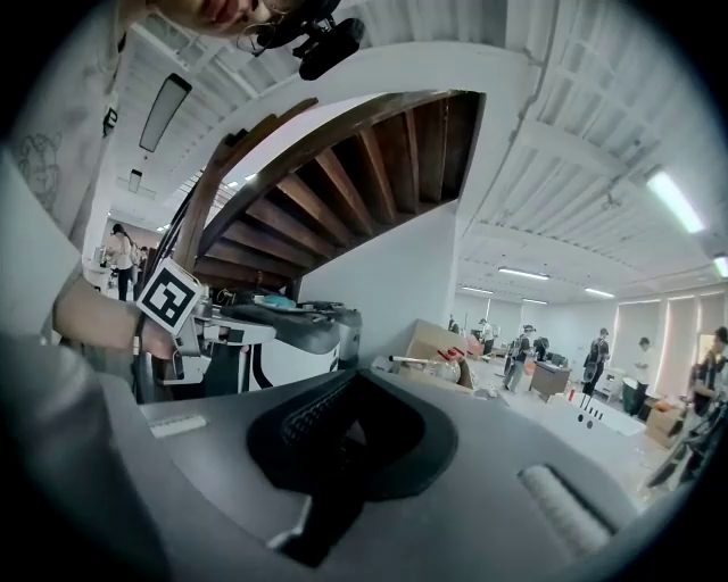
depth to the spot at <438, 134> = 0.86 metres
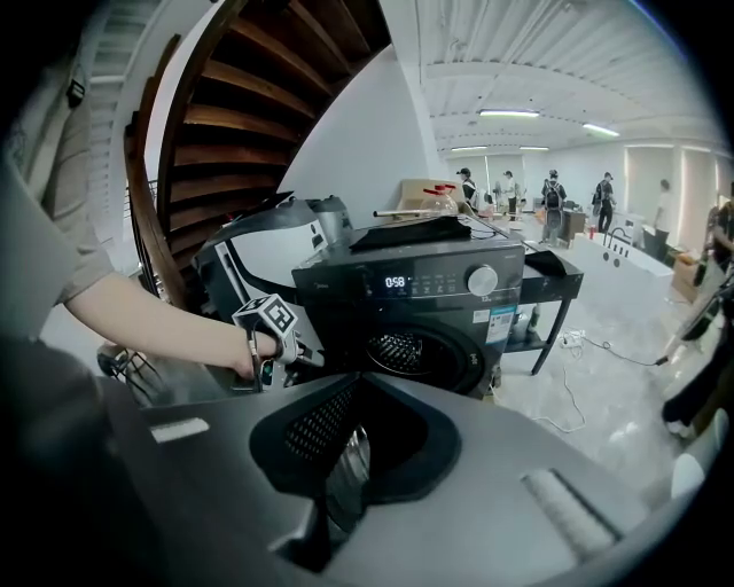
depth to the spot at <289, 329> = 0.28 metres
